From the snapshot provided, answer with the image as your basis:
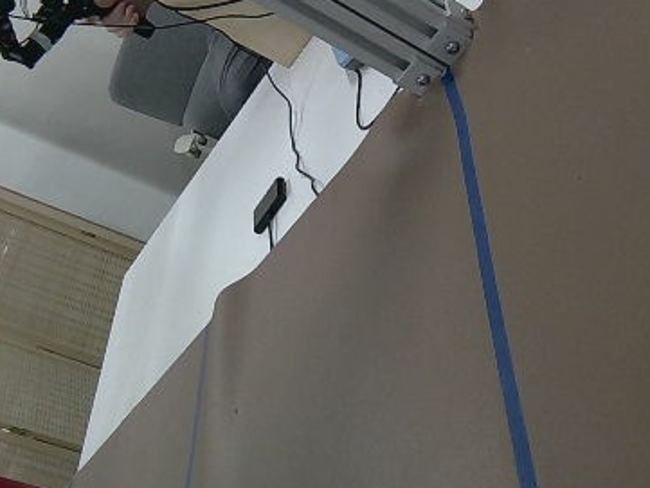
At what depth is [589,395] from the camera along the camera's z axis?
1.193ft

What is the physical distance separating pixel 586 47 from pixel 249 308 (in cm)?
41.0

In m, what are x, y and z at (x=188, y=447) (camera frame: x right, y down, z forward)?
(-0.127, 0.189, 0.774)

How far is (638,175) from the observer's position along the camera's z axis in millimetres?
390

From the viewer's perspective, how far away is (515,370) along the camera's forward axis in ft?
1.354

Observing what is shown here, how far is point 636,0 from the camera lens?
44.0cm

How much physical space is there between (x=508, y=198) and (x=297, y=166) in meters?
0.667

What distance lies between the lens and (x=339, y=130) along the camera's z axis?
103.8cm

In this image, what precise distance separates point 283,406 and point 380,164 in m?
0.198

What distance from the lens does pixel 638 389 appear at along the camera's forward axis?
0.342 m

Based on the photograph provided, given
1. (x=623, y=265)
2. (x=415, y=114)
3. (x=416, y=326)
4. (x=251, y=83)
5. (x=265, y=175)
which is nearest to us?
(x=623, y=265)

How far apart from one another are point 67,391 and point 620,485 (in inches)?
83.19

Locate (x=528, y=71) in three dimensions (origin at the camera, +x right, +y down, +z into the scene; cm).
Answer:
(12.4, -10.6, 50.7)

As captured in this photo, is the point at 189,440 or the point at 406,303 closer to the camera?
the point at 406,303

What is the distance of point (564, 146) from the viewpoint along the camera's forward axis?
1.465 ft

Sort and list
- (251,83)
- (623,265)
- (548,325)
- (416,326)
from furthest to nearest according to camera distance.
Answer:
(251,83)
(416,326)
(548,325)
(623,265)

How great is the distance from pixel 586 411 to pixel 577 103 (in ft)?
0.576

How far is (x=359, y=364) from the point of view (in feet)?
1.811

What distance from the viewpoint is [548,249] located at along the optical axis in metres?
0.426

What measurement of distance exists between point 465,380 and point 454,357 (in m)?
0.020

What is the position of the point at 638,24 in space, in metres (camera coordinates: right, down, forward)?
(0.164, -0.115, 0.433)

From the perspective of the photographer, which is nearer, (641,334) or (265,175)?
(641,334)

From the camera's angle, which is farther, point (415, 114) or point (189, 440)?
point (189, 440)
